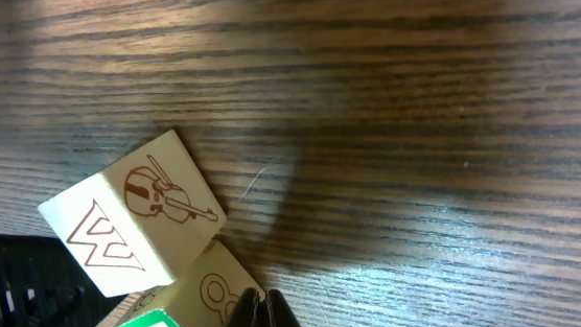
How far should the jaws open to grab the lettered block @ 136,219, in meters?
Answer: 0.038 meters.
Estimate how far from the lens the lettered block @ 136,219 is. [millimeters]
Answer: 74 millimeters.
